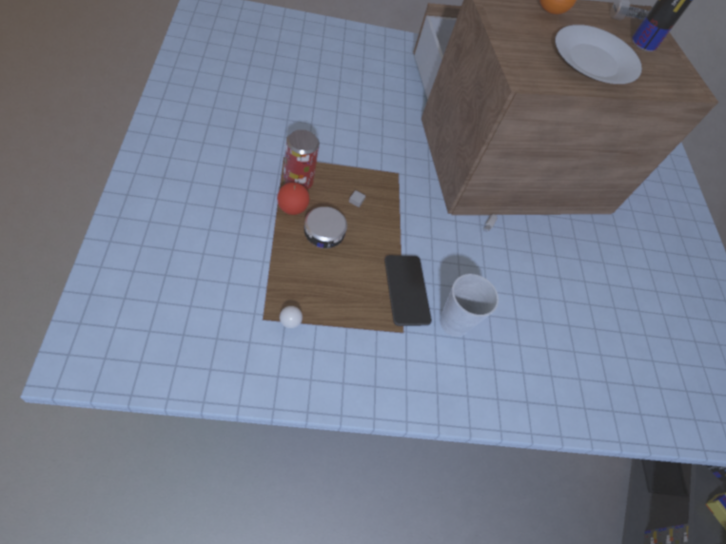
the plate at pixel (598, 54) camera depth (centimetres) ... 98.8
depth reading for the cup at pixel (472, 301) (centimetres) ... 100.3
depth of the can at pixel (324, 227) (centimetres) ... 104.5
